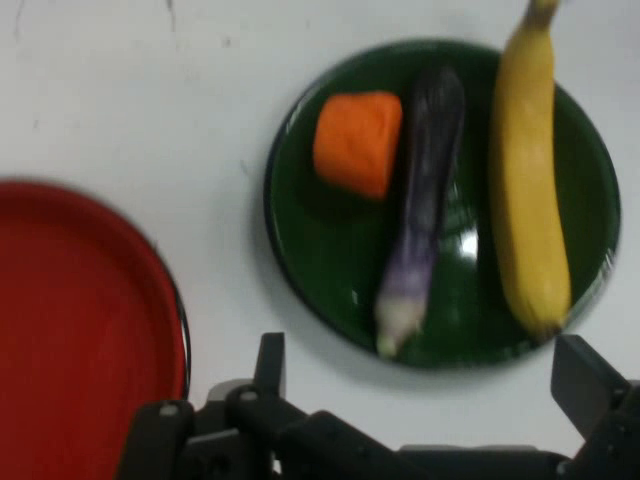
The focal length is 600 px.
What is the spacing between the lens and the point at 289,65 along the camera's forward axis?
448mm

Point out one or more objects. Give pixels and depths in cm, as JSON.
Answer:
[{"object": "green plate", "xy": [299, 251], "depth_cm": 37.9}, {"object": "orange block", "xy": [358, 143], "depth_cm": 37.1}, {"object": "banana", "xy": [529, 190], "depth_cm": 35.5}, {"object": "eggplant", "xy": [421, 210], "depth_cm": 35.8}]

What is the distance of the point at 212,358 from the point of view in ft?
1.211

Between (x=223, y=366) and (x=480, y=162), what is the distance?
8.40 inches

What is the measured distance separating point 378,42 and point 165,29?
160 mm

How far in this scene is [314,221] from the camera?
39.3cm

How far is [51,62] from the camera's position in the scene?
17.85 inches

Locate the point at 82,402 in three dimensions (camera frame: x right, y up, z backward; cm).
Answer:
(-14.1, -9.7, -36.1)

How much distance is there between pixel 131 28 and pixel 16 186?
0.516 ft

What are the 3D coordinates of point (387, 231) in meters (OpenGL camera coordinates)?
(0.044, 0.005, -0.394)

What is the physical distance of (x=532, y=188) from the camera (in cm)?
35.6

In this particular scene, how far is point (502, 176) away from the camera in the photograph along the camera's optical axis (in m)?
0.365

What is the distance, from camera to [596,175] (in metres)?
0.386

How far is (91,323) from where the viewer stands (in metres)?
0.371

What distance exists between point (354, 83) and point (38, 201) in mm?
216
